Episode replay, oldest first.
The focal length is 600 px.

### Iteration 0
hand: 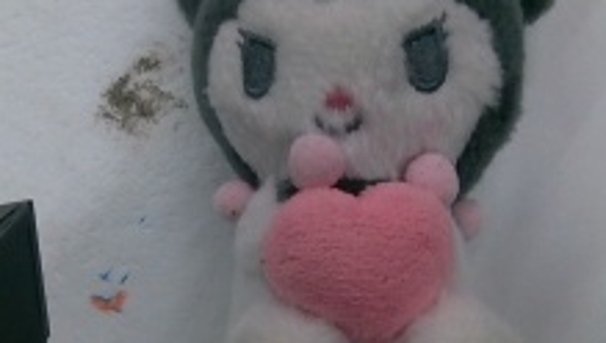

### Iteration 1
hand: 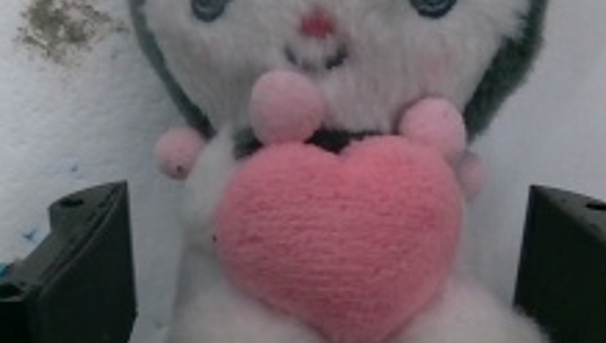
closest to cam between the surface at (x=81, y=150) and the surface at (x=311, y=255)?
the surface at (x=311, y=255)
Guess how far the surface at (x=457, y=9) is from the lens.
79 mm
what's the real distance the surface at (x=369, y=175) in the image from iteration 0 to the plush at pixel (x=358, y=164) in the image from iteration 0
3 mm
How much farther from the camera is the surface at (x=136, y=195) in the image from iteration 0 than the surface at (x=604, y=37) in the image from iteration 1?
21 mm
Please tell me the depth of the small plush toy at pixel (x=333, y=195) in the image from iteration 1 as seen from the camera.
69 mm
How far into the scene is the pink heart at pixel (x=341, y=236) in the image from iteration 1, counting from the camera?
67 mm
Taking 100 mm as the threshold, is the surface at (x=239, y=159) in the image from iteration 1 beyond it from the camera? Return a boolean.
false
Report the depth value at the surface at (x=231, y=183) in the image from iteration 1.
72 mm
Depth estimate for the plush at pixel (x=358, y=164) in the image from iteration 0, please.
102 mm
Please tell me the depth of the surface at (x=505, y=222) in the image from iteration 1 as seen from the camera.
120 mm
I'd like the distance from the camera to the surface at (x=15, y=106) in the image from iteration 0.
157 mm
